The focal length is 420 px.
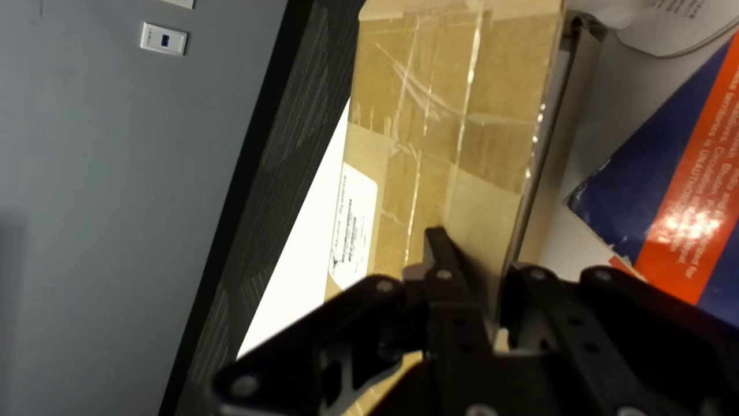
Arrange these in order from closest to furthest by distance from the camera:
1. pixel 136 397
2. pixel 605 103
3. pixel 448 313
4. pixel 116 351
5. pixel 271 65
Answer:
pixel 448 313 < pixel 605 103 < pixel 271 65 < pixel 116 351 < pixel 136 397

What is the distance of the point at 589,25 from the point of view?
0.18m

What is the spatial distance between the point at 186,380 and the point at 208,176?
1.19 m

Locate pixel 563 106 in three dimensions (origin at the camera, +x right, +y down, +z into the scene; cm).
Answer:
(8.7, -4.7, 19.3)

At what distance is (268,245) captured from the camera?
1.61 meters

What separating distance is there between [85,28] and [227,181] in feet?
2.19

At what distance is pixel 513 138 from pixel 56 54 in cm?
127.2

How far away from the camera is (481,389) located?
7.5cm

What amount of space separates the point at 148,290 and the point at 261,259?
450mm

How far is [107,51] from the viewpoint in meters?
1.10

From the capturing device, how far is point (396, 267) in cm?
19.1

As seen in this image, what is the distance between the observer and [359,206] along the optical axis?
0.23 metres

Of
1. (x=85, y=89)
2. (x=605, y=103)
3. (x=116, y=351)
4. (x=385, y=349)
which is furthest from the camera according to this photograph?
(x=116, y=351)

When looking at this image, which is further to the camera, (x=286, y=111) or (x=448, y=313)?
(x=286, y=111)

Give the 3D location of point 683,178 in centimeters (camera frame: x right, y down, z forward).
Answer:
(11.6, -1.2, 15.9)

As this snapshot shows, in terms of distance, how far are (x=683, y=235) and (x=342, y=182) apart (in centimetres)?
16.3

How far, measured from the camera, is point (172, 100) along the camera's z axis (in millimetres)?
1290

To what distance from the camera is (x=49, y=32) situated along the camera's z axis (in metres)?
1.00

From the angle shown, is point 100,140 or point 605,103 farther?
point 100,140

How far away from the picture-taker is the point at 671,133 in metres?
0.16

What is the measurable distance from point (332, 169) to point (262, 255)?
4.498 ft

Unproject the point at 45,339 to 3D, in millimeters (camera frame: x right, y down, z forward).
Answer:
(-1121, 446, 1451)
